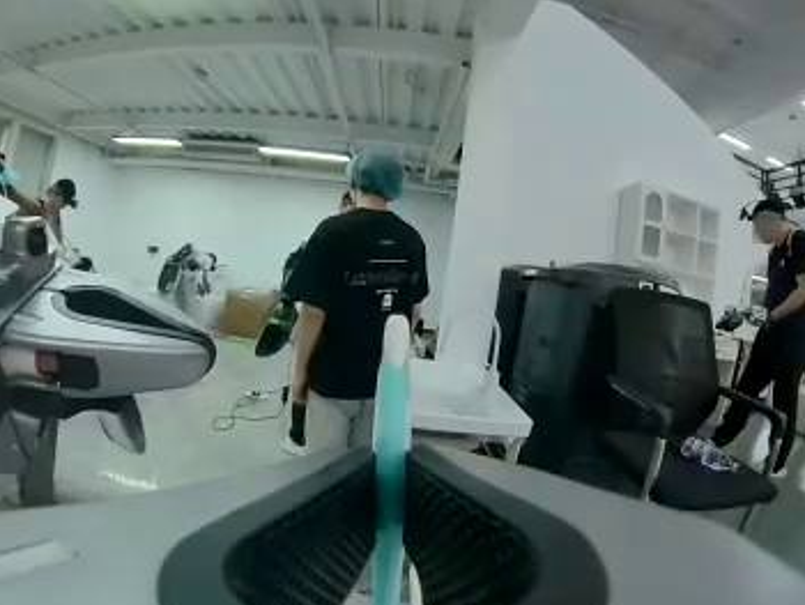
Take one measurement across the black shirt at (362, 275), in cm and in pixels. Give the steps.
Actual span ≈ 63.7 cm
Opposite edges: (308, 377), (395, 215)
Span in pixels = √((395 − 308)² + (377 − 215)²) = 184 px
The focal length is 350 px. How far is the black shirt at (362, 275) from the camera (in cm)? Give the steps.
Depth = focal length × actual span / span in pixels = 350 × 63.7 / 184 = 121.2 cm
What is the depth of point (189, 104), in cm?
371.4
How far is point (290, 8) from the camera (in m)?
2.005
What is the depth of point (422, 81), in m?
2.798
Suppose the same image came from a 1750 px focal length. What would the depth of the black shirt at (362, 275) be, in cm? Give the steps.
Depth = focal length × actual span / span in pixels = 1750 × 63.7 / 184 = 605.8 cm
